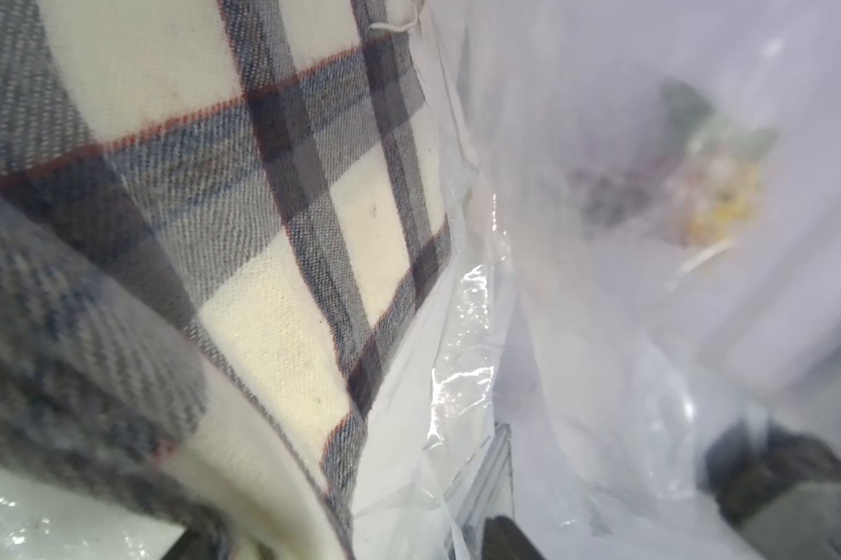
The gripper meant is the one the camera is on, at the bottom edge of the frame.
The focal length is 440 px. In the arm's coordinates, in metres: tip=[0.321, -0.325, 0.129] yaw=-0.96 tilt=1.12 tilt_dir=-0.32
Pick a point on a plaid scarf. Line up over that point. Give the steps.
Plaid scarf: pixel (90, 210)
Going straight down, the gripper lands at: (144, 481)
Error right in the image ≈ -0.024 m
Error up in the image ≈ 0.072 m
Image right, in the arm's axes = (cos(yaw), sin(yaw)) = (cos(-0.96), sin(-0.96)) = (0.574, -0.819)
Image up, in the arm's axes = (-sin(yaw), cos(yaw)) = (0.819, 0.574)
Move = error right · image right + error up · image up = -0.024 · (0.574, -0.819) + 0.072 · (0.819, 0.574) = (0.045, 0.061) m
Goal = tip + move = (0.321, -0.325) + (0.045, 0.061) = (0.366, -0.264) m
Length of the move = √(0.045² + 0.061²) = 0.076 m
Lined up before moving (within 0.02 m)? 0.076 ≥ 0.02, so no
